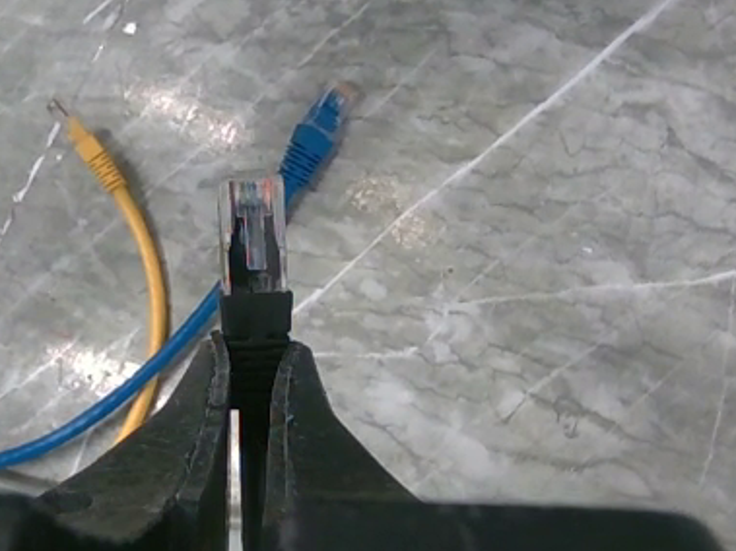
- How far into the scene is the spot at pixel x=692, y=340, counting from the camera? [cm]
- 25.9 centimeters
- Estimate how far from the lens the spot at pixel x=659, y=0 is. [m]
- 0.274 meters
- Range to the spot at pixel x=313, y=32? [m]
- 0.296 meters
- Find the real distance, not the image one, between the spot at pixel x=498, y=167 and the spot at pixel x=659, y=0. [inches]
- 3.1 inches
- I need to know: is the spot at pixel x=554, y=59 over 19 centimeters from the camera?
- yes
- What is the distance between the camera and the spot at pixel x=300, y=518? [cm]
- 3.4 centimeters
